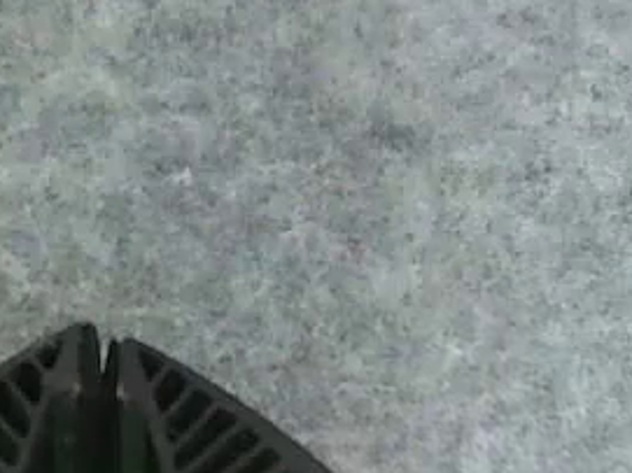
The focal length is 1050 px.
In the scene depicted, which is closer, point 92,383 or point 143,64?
point 92,383

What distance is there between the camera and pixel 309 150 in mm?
159

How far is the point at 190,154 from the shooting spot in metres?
0.152

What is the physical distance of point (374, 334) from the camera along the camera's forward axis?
16.1cm

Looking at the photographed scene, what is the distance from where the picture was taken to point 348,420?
158mm

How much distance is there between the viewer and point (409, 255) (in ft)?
0.539

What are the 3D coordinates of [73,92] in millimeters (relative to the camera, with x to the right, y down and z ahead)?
(-34, -21, 147)

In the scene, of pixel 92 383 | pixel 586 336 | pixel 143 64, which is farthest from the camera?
pixel 586 336

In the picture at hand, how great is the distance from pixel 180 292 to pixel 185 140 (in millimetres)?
22

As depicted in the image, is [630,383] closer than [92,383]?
No

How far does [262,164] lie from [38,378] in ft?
0.172

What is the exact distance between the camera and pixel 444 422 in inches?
6.44

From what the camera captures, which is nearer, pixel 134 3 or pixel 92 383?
pixel 92 383

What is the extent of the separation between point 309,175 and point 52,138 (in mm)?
39

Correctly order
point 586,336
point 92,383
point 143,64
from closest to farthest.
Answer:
point 92,383
point 143,64
point 586,336

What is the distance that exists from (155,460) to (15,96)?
0.060 meters

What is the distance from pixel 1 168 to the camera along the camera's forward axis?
14.2 cm

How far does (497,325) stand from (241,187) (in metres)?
0.046

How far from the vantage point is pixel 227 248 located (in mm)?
153

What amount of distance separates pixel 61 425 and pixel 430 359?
0.067 metres

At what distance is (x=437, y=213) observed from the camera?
6.57 inches

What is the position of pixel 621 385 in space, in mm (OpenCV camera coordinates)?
(48, 24, 176)

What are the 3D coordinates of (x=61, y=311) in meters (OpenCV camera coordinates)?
(-0.035, 0.010, 0.143)
